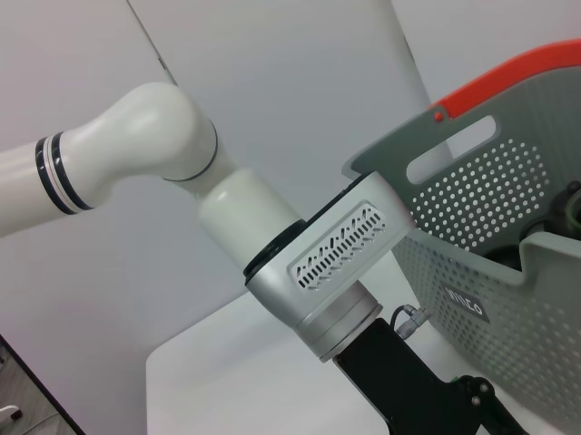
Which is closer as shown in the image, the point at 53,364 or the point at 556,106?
the point at 556,106

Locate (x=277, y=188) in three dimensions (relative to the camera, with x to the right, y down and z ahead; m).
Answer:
(-0.028, -0.049, 0.837)

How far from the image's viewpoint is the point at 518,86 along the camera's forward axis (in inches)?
22.00

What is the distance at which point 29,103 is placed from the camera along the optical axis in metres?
0.701

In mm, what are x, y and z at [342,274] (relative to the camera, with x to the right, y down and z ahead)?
(30, 34, 349)

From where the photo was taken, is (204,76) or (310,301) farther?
(204,76)

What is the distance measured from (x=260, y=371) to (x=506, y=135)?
1.242 ft

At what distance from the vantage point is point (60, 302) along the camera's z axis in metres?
0.777

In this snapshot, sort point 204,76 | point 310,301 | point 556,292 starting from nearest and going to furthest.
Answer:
1. point 556,292
2. point 310,301
3. point 204,76

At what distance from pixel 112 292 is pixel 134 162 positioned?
0.465 metres

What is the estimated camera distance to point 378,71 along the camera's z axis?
84.1 centimetres

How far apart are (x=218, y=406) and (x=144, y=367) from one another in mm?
255

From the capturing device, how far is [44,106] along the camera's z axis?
70.6 cm

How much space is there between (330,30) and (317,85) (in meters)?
0.080

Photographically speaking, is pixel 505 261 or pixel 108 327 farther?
pixel 108 327

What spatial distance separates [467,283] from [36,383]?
0.687 m

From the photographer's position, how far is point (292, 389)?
58.6 cm

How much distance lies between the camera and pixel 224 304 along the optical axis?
850mm

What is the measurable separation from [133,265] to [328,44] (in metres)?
0.428

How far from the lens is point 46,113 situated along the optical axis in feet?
2.326

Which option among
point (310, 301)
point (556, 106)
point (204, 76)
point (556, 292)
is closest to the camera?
point (556, 292)

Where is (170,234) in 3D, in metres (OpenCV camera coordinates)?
(-0.182, 0.019, 0.797)

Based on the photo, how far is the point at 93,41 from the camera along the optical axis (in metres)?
0.708
